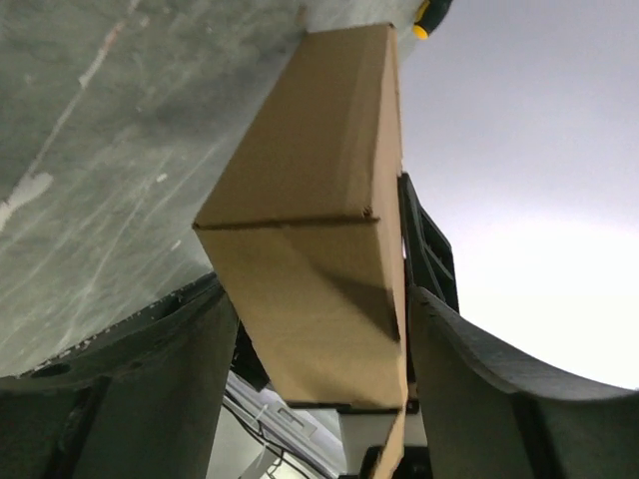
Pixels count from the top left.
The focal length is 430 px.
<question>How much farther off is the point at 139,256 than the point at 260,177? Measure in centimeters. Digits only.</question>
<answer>14.7</answer>
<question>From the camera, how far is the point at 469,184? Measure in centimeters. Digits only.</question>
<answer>74.1</answer>
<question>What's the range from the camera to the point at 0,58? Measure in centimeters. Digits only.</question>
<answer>10.4</answer>
